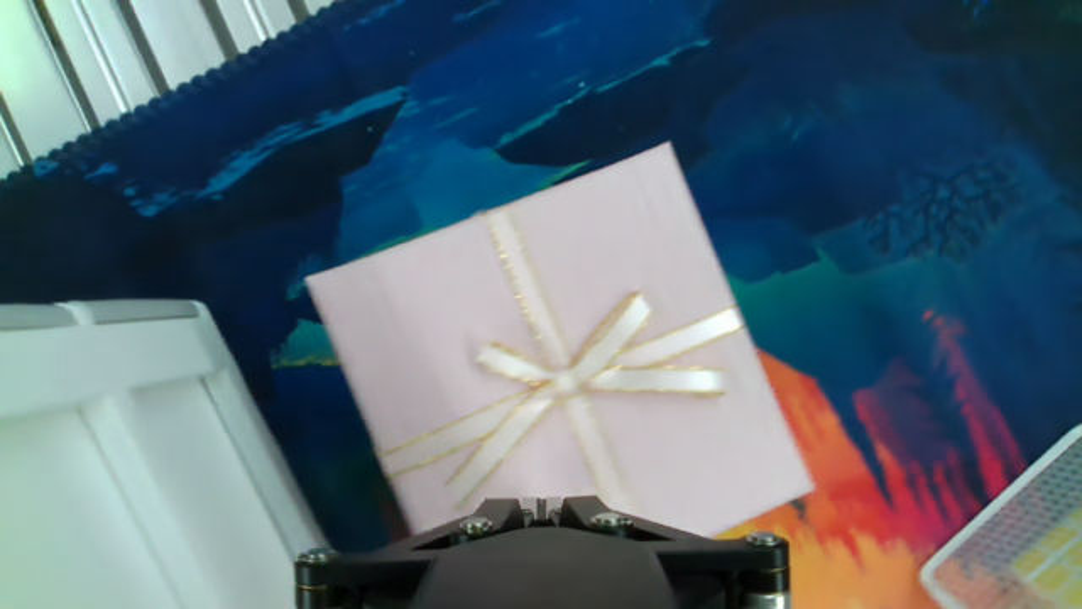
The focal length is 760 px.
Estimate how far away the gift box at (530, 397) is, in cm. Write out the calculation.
Real size ≈ 14.7 cm
Edges: (380, 460), (737, 312)
Size in pixels = √((737 − 380)² + (460 − 312)²) = 386 px
Distance = focal length × real size / size in pixels = 760 × 14.7 / 386 = 28.9 cm
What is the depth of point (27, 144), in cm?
38.1
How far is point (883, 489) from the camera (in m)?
0.373
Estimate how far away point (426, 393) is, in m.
0.282
